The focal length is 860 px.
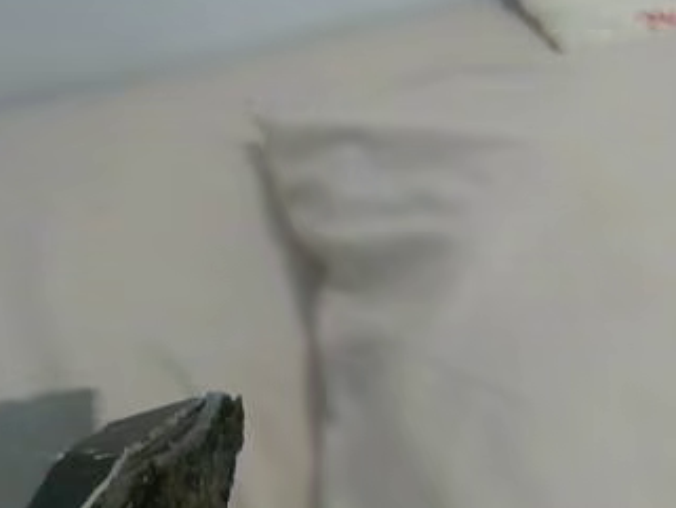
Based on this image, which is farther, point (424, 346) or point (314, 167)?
point (314, 167)

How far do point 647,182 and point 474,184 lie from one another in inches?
3.24

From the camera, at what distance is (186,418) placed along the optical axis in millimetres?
99

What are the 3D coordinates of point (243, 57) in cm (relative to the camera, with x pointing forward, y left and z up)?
(92.0, 9.6, 20.1)

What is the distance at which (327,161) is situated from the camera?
0.552m

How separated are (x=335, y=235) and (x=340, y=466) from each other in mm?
162

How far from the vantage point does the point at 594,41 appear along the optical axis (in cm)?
82.0

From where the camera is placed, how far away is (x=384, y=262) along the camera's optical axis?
447 mm

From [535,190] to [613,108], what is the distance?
84 millimetres

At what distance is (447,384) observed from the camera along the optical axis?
342 millimetres

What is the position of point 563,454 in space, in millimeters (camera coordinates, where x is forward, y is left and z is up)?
(293, -79, -71)

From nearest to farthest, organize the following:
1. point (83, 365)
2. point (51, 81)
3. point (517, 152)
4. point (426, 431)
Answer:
point (426, 431) → point (517, 152) → point (83, 365) → point (51, 81)

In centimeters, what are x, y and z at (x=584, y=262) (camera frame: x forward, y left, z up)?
(35.4, -10.3, -0.4)

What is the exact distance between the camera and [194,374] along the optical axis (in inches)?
21.16

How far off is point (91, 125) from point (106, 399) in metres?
0.400

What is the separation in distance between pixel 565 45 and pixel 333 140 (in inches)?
15.13

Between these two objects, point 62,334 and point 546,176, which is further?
point 62,334

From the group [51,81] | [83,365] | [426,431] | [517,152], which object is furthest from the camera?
[51,81]

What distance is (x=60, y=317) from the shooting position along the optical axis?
0.592m

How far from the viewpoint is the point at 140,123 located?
842mm

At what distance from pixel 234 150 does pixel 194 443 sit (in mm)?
697

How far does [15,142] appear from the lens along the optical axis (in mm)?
848

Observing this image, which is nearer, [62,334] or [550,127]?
[550,127]
